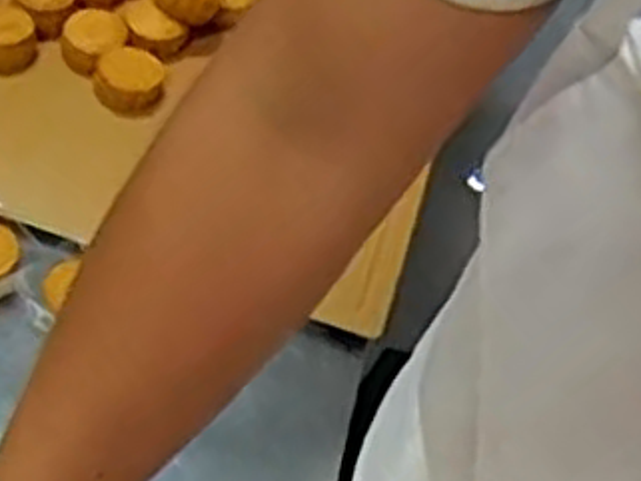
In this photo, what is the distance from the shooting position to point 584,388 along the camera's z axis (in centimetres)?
35.6

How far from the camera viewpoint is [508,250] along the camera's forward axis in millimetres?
388

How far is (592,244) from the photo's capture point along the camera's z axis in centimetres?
36.4

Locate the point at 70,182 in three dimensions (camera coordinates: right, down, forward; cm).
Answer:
(-19.4, -4.6, 89.1)

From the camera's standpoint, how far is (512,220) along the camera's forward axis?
389mm

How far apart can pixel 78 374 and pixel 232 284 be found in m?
0.067

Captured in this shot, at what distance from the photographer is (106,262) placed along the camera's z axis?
0.413 m

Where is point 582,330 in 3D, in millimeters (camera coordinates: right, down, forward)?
(73, 27, 359)

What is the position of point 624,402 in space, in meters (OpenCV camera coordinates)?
(0.082, 0.046, 0.351)

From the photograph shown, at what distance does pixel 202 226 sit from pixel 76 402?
0.275ft

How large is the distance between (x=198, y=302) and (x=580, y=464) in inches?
5.37

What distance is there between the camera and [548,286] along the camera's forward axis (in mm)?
372

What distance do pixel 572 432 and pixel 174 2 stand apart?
0.616 metres

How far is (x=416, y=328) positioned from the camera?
0.683 m

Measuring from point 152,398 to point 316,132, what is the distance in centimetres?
11.6

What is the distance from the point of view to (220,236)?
0.402 m

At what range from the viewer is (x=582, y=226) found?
37.0 cm
